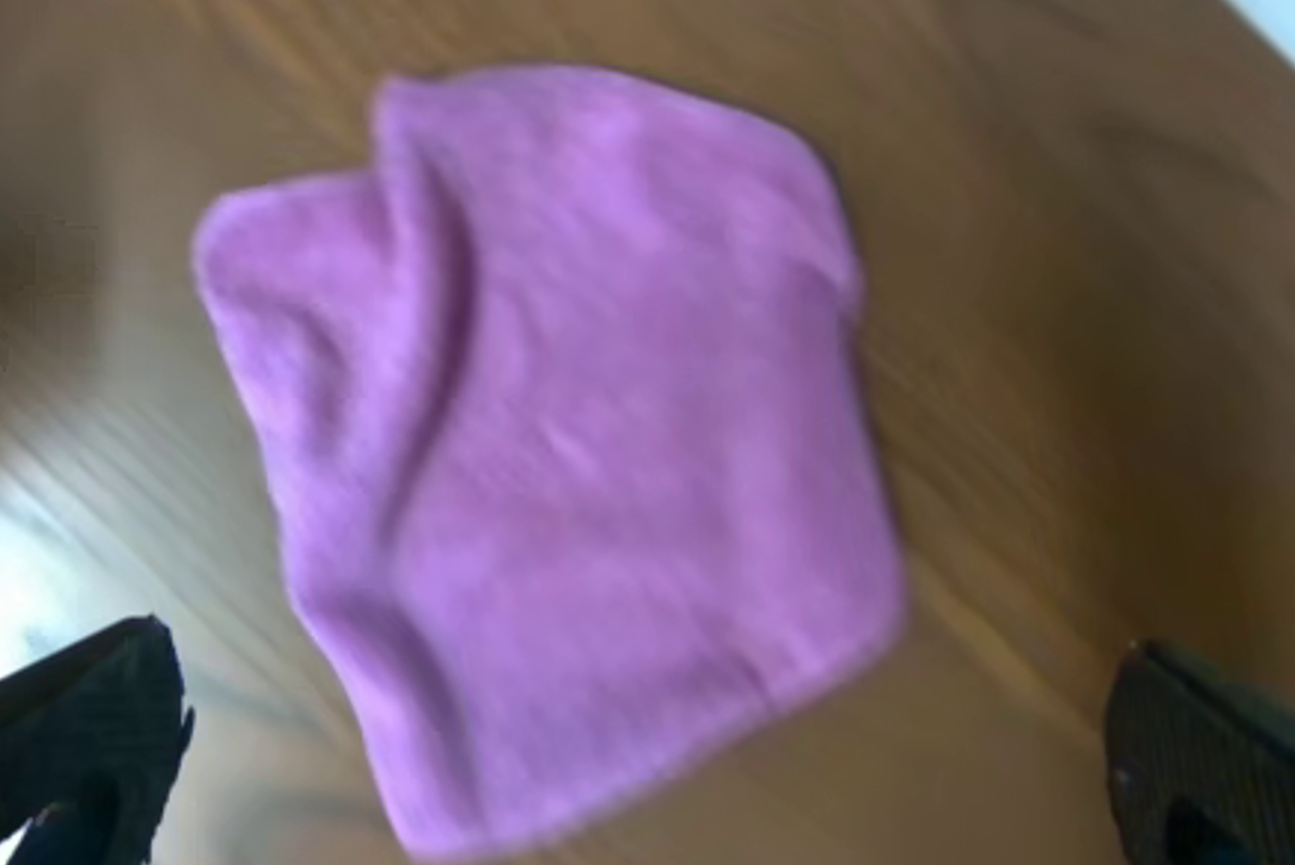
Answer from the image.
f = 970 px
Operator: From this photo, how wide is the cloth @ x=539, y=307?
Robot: approx. 23 cm
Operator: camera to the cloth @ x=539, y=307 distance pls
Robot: approx. 40 cm
